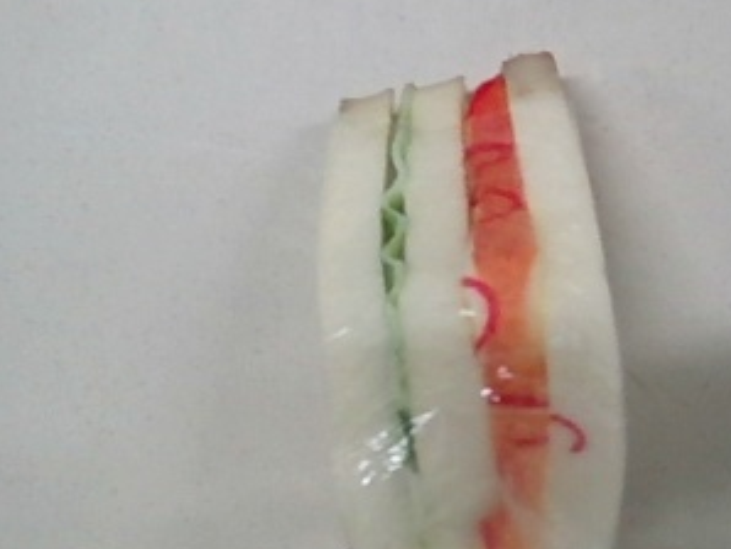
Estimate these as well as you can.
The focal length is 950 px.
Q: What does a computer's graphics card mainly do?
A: It mainly renders images and video for display on a screen.
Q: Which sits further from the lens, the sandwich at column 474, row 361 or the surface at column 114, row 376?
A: The surface at column 114, row 376.
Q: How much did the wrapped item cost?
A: I can't tell its price from the photo.
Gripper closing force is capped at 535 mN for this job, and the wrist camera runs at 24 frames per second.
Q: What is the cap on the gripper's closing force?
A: The closing force is capped at 535 mN.
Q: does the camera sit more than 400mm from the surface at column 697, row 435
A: No.
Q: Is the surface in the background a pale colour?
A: Yes, it's pale grey.
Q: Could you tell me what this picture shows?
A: It shows a plastic-wrapped item that looks like a sandwich, with white layers and green and orange-red fillings, on a pale grey surface.
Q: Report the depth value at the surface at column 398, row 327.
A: About 136mm.
